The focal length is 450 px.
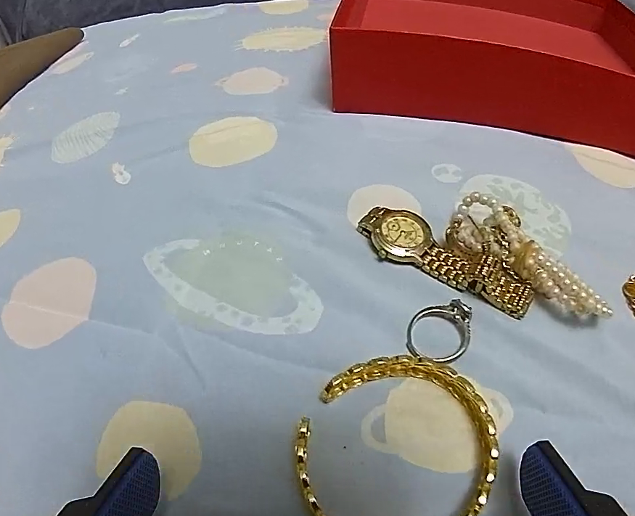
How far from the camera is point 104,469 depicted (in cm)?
11.5

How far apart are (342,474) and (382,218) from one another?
9.4 centimetres

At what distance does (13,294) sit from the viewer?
164 millimetres

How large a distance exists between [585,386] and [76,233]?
8.40 inches

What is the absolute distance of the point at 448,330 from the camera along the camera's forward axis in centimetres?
14.1

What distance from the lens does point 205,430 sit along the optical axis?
0.404 feet

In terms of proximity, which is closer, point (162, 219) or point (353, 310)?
point (353, 310)

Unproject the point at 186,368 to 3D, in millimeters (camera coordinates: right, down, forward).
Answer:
(-43, 34, 137)

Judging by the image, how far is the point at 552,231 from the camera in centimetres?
17.1

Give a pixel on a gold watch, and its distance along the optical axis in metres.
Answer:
(406, 235), 0.164 metres

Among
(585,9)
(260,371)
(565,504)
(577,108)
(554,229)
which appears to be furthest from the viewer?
(585,9)

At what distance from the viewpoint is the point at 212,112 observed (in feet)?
0.790

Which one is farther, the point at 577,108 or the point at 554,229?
the point at 577,108

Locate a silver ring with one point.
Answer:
[439, 333]

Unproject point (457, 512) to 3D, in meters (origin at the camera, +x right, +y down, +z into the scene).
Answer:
(0.038, 0.068, 0.103)

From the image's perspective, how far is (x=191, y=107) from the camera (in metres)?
0.248

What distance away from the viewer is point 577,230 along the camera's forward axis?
171mm

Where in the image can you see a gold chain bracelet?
(485, 478)

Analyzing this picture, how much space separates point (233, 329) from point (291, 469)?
51mm

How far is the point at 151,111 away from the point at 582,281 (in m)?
0.244

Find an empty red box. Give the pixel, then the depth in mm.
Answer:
(522, 79), 196 mm
